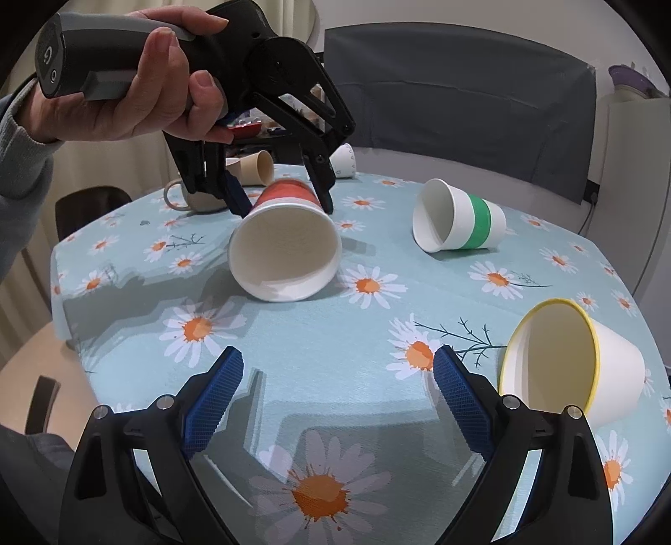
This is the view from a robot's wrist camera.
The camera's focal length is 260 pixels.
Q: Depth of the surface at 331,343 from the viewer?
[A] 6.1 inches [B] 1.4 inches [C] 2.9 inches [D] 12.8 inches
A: A
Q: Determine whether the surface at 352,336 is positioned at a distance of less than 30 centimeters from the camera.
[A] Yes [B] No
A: A
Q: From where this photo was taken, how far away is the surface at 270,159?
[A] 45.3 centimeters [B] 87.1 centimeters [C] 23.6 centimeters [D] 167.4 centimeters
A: A
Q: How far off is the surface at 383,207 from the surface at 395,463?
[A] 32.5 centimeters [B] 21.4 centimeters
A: A
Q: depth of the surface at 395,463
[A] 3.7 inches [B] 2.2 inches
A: A
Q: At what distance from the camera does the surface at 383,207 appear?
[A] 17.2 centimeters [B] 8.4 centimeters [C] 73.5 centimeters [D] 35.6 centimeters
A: D
